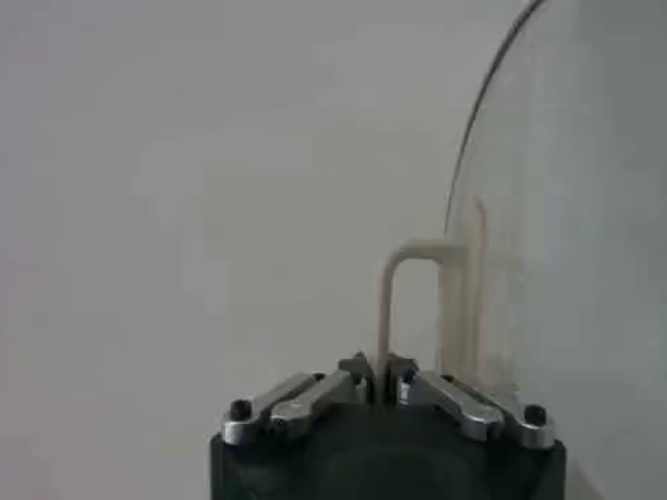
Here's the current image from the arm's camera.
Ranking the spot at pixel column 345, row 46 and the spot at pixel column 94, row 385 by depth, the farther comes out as the spot at pixel column 94, row 385.
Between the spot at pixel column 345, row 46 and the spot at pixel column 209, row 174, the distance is 9.0 in.
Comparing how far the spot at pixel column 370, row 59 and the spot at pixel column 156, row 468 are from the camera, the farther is the spot at pixel column 156, row 468.
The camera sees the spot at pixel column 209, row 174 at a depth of 22.6 in.
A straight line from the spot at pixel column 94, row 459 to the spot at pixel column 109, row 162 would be 16.6 in long.
